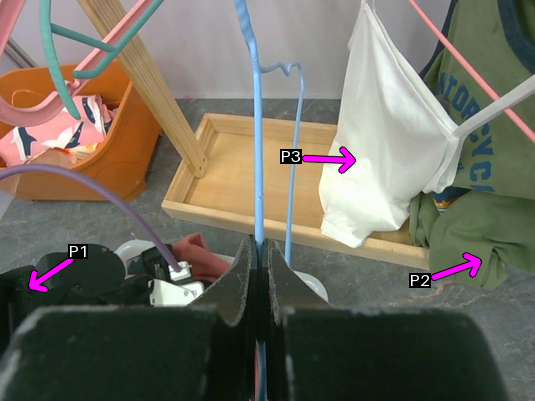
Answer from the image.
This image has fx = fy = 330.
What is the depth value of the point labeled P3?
It's about 550 millimetres away.
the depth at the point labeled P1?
Roughly 285 millimetres.
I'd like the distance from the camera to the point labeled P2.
That's 398 millimetres.
